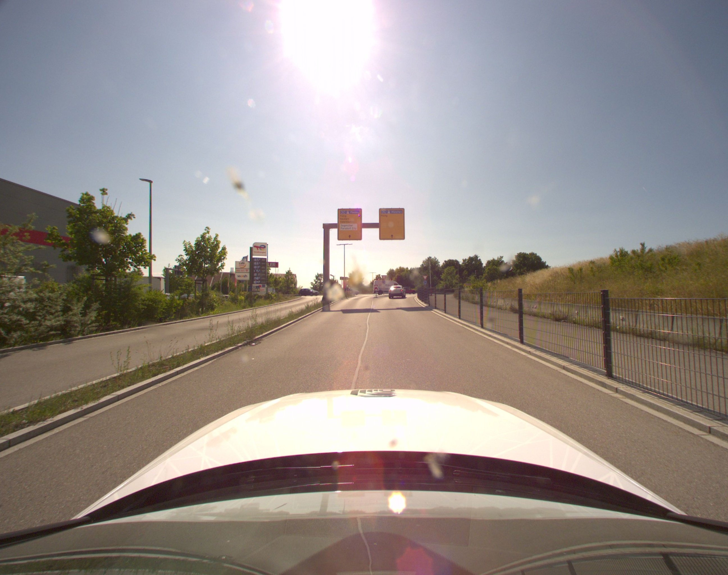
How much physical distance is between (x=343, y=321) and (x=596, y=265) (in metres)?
18.5

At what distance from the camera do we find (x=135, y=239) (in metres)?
11.3

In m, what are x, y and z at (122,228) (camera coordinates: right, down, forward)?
(-9.85, -2.26, 10.88)

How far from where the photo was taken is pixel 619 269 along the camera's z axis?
56.2 ft

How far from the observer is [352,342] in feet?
24.8

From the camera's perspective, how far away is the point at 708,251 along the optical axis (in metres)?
14.3

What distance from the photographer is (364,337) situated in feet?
27.6

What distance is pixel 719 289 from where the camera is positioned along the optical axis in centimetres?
1066

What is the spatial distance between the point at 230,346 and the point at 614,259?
77.6 feet

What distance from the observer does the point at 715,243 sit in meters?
14.9

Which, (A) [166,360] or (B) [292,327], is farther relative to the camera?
(B) [292,327]

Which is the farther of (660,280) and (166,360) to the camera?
(660,280)

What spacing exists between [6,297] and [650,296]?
914 inches

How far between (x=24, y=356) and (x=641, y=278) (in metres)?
25.0

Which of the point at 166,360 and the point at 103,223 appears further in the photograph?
the point at 103,223

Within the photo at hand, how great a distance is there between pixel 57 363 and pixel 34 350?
195 centimetres

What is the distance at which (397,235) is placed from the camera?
83.8ft

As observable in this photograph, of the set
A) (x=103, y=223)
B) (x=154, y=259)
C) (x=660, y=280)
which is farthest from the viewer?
(x=660, y=280)

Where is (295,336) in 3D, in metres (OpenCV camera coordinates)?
(-2.45, 1.66, 9.06)

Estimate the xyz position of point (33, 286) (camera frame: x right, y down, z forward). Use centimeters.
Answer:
(-863, 2, 701)

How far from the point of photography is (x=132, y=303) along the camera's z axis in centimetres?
1036

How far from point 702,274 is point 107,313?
2479 centimetres

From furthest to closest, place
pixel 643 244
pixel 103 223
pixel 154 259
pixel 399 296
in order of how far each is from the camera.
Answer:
pixel 399 296 > pixel 643 244 > pixel 154 259 > pixel 103 223
